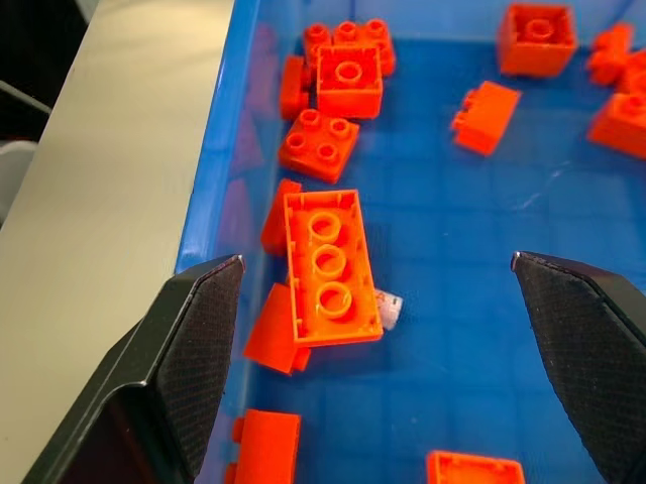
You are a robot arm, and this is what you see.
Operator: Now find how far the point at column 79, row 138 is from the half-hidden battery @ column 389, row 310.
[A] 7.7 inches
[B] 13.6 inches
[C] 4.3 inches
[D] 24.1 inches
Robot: A
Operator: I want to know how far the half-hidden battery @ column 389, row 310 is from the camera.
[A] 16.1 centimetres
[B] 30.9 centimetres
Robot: A
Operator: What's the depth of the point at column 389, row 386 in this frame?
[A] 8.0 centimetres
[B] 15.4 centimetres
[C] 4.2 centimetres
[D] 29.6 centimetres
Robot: B
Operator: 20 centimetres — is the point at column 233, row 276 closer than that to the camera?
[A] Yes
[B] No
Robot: A
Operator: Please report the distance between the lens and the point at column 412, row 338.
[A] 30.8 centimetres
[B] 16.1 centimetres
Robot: B
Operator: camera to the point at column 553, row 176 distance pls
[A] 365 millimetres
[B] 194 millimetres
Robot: B
